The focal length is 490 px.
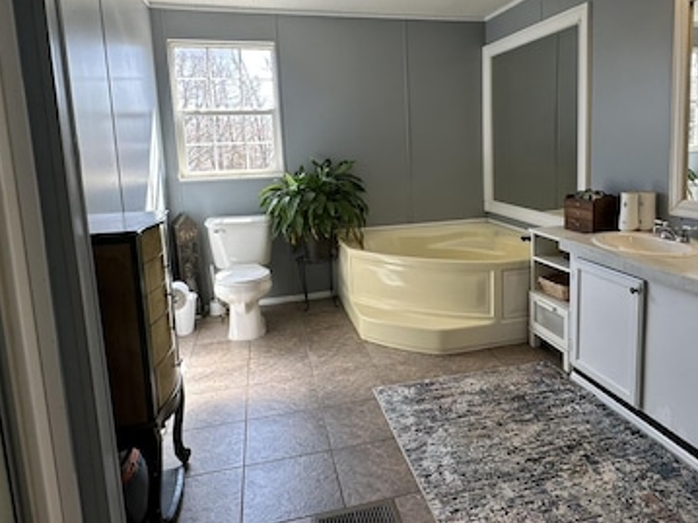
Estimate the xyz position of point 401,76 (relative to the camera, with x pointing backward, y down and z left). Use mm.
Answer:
(-4252, -1674, -499)

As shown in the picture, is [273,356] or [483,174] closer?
[273,356]

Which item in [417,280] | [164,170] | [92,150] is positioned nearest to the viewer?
[92,150]

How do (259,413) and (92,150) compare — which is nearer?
(92,150)

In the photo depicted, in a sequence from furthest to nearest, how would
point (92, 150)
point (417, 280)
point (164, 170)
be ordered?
1. point (164, 170)
2. point (417, 280)
3. point (92, 150)

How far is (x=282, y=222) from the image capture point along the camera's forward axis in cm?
408

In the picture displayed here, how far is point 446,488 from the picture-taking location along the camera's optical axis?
6.92 ft

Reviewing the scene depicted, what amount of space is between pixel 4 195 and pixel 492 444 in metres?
2.12

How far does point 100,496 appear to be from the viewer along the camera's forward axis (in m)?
1.65

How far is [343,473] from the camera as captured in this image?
2.28 metres

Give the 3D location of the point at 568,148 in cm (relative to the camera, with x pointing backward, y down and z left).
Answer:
(-329, -81, -158)

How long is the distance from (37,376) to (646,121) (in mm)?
2947

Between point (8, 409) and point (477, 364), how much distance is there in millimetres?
2464

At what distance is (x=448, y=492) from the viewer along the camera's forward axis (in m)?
2.09

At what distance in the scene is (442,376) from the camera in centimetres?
308

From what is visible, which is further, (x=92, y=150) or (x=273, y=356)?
(x=273, y=356)

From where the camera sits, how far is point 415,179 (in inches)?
176

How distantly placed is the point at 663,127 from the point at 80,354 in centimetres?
279

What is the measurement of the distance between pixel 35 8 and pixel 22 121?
30 centimetres

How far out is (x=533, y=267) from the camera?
3.23 metres

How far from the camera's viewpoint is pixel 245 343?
383 cm

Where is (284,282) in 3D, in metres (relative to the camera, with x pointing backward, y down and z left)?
(-4.59, 0.16, 0.53)

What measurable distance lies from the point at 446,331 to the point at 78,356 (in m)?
2.30
